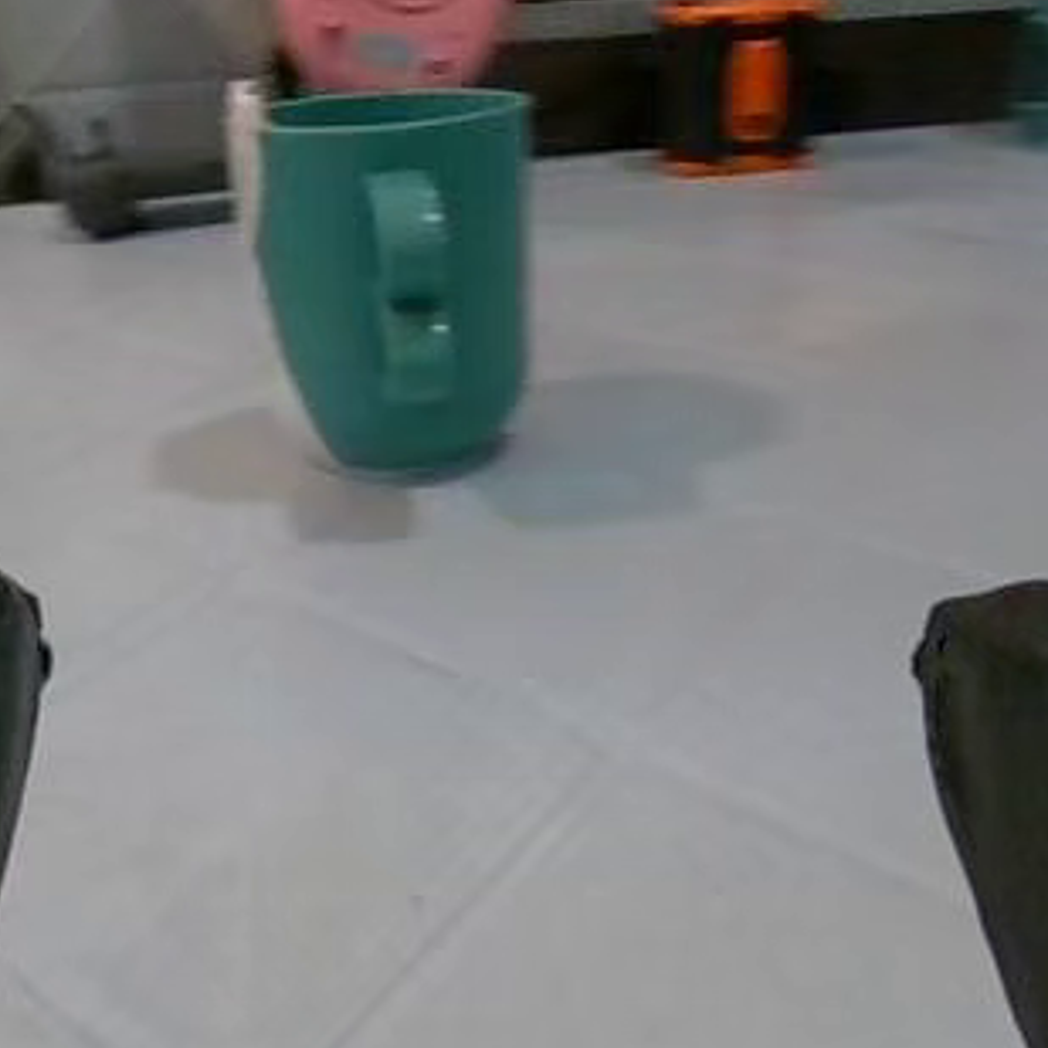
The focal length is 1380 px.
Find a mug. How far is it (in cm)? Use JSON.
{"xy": [395, 191], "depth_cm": 33.3}
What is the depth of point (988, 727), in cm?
9.3
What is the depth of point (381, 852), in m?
0.244
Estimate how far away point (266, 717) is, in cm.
28.7
